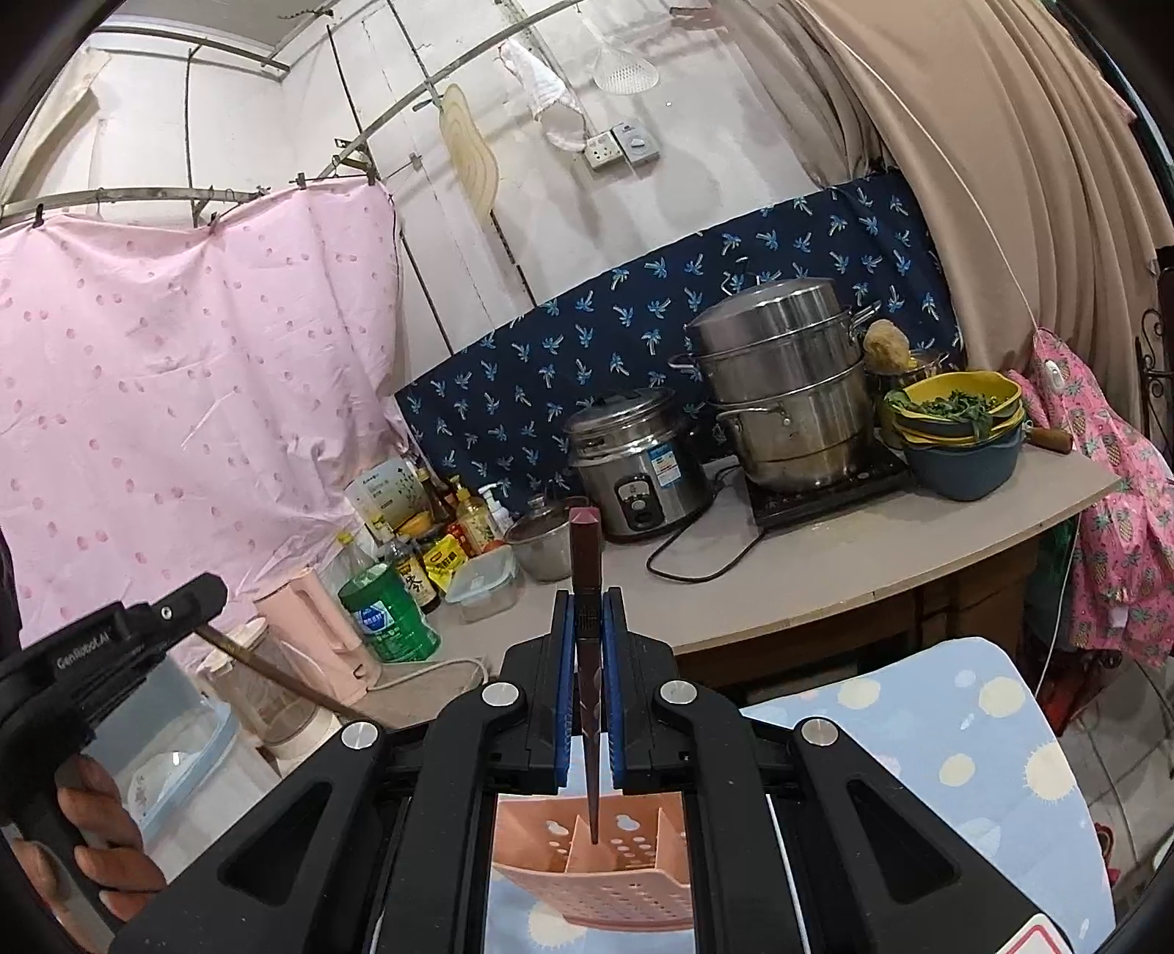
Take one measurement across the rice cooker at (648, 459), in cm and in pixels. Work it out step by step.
Physical size ≈ 21.7 cm
Edge pixels: (582, 481), (689, 447)
Size in pixels = sqrt((689 - 582)^2 + (481 - 447)^2) = 112 px
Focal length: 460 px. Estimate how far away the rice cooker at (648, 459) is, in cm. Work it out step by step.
Depth = focal length * physical size / size in pixels = 460 * 21.7 / 112 = 89.1 cm
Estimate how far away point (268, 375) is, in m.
0.841
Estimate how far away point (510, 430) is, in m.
1.191
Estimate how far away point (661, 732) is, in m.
0.073
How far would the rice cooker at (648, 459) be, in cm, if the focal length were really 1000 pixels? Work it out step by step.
Depth = focal length * physical size / size in pixels = 1000 * 21.7 / 112 = 193.8 cm
